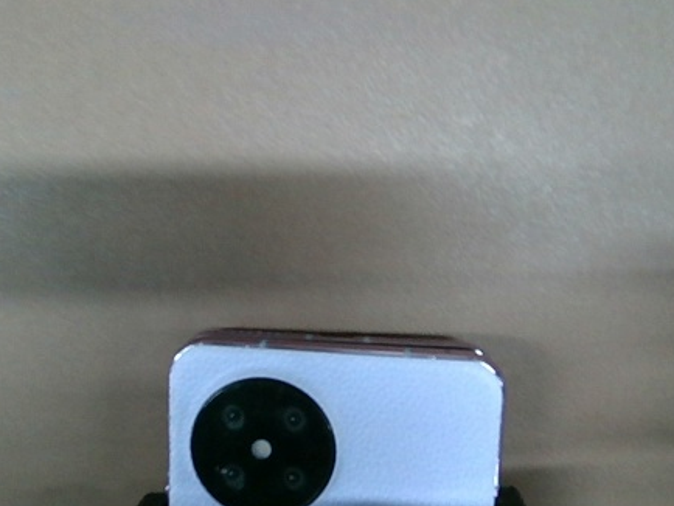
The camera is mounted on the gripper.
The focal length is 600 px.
> I want to know how far the spot at (443, 143) is from the camera.
A. 13.8 cm
B. 20.3 cm
C. 29.7 cm
A.
> How far away does the spot at (266, 387) sit from the point where this was shot?
A. 23.6 cm
B. 12.3 cm
C. 6.4 cm
B.
> Depth estimate for the spot at (187, 38), please.
A. 66.1 cm
B. 39.1 cm
C. 23.1 cm
D. 13.7 cm
D.
